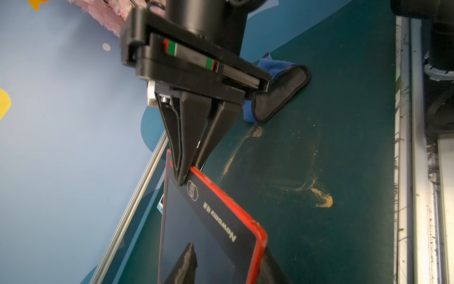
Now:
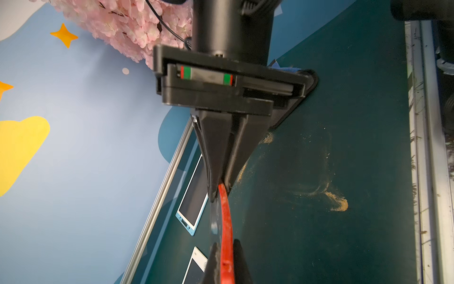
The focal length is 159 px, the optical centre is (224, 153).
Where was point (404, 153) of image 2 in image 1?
[388, 154]
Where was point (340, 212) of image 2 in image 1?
[324, 208]
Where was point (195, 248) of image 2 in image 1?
hidden
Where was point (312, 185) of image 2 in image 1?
[298, 181]
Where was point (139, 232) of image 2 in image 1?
[115, 224]
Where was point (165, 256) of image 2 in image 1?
[143, 249]
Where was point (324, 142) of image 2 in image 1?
[313, 139]
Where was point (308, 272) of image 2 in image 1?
[291, 267]
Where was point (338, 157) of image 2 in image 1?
[325, 154]
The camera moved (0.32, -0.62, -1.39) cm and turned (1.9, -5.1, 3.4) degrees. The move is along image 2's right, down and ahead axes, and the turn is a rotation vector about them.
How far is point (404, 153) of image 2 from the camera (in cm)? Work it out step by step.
Match in image 1: (388, 154)
Lens distortion: small
Without the rotation = (388, 154) rotated by (-1.9, 5.1, -3.4) degrees = (420, 148)
Disparity in x = 420 - 404 = 16 px
Pixels from centre = 420 - 224 = 196 px
Depth = (focal length * move right - pixels from centre * move ahead) / disparity = (159 * 0.32 - 196 * (-1.39)) / 16 = (50.88 - (-272.44)) / 16 = 323.32 / 16 = 20.2 cm
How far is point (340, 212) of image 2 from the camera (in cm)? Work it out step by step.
Match in image 1: (324, 208)
Lens distortion: small
Without the rotation = (324, 208) rotated by (-1.9, 5.1, -3.4) degrees = (350, 211)
Disparity in x = 350 - 340 = 10 px
Pixels from centre = 350 - 224 = 126 px
Depth = (focal length * move right - pixels from centre * move ahead) / disparity = (159 * 0.32 - 126 * (-1.39)) / 10 = (50.88 - (-175.14)) / 10 = 226.02 / 10 = 22.6 cm
